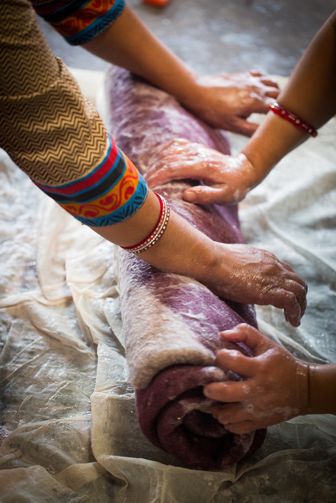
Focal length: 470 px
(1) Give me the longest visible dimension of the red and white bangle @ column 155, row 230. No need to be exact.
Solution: 3 inches.
